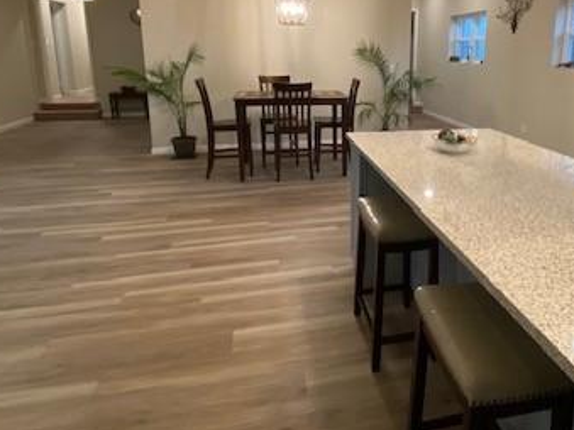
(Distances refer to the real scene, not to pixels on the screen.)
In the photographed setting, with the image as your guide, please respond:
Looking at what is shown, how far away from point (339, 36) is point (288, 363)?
4596 millimetres

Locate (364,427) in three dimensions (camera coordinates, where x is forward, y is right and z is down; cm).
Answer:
(182, 31, 77)

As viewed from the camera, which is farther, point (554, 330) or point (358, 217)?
point (358, 217)

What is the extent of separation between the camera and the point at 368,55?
18.6ft

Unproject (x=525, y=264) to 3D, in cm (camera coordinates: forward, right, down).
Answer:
(107, 59, 12)

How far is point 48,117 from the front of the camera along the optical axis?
8735 mm

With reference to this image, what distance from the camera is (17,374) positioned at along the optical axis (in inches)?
91.9

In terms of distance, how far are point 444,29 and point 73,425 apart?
7.58 meters

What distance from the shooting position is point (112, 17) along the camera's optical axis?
8661mm

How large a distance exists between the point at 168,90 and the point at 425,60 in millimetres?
5094

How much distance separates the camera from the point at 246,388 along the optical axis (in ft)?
6.85

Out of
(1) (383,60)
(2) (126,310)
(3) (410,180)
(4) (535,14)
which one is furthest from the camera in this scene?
(1) (383,60)

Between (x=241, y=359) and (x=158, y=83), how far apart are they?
406cm

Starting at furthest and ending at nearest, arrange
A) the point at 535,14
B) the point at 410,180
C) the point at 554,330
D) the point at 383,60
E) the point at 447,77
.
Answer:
1. the point at 447,77
2. the point at 383,60
3. the point at 535,14
4. the point at 410,180
5. the point at 554,330

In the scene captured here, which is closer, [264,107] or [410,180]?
[410,180]

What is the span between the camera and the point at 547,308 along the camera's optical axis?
0.89m

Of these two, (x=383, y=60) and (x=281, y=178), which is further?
(x=383, y=60)

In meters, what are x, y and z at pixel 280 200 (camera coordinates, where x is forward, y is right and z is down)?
(4.21, -0.02, -0.15)

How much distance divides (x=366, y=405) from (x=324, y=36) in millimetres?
4809

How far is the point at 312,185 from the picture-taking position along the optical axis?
460cm

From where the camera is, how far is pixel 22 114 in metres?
8.42

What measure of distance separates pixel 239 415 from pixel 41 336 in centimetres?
116

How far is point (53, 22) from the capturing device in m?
10.3
